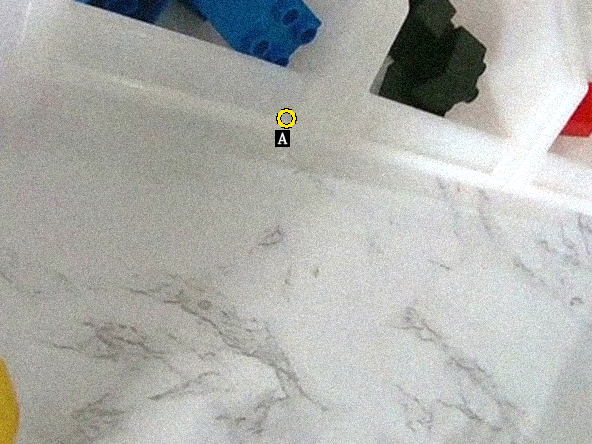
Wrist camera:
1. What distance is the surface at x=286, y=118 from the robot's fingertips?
about 6.5 in
